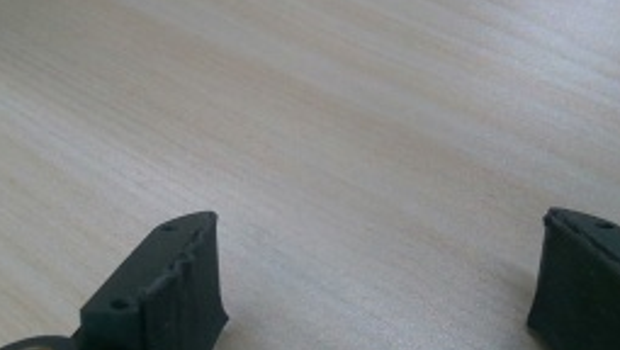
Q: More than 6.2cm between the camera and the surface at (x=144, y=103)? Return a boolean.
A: True
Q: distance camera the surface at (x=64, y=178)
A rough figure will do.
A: 14cm.
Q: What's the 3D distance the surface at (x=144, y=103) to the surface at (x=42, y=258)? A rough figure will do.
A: Just about 5cm.
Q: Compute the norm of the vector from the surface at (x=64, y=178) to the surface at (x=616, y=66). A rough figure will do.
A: The distance is about 15cm.
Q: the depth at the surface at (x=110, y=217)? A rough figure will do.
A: The surface at (x=110, y=217) sits about 13cm away.
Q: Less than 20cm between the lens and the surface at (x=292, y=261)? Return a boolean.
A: True
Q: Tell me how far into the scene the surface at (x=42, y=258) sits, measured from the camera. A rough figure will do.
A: Roughly 13cm from the viewpoint.
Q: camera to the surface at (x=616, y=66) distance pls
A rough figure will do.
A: I'd say 14cm.
